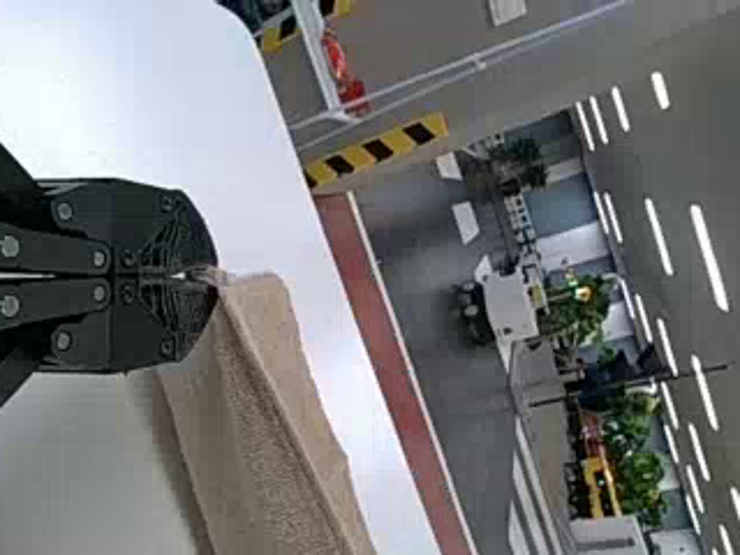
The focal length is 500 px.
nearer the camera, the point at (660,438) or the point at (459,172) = the point at (459,172)
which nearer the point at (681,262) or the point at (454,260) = the point at (454,260)
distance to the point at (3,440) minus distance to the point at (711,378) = -6.88 m
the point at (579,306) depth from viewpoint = 8.68 m
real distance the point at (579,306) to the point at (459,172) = 3.16 m
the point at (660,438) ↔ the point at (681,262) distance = 7.16 m
